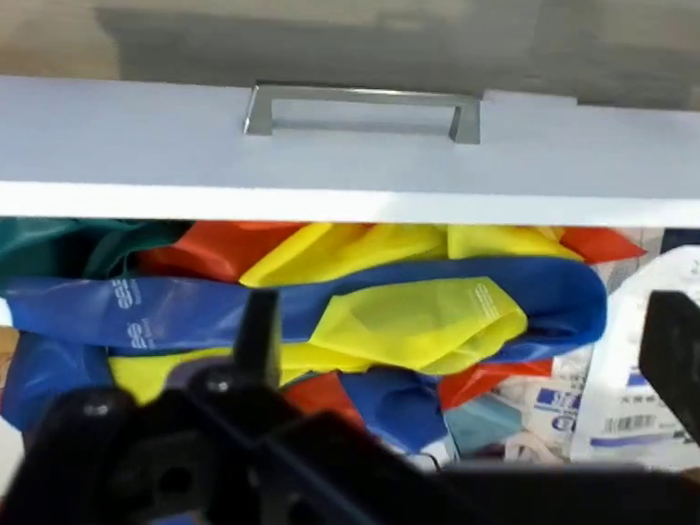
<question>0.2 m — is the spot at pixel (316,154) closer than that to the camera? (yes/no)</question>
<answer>no</answer>
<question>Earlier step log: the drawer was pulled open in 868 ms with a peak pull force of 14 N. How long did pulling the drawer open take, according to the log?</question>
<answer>It took 868 ms.</answer>
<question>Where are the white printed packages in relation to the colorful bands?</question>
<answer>They are next to the bands, on the right side of the drawer.</answer>
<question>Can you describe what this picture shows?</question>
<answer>A black gripper is over an open white drawer filled with colorful, stretchy-looking bands and some printed packages.</answer>
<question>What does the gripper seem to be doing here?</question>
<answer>Reaching into an open drawer</answer>
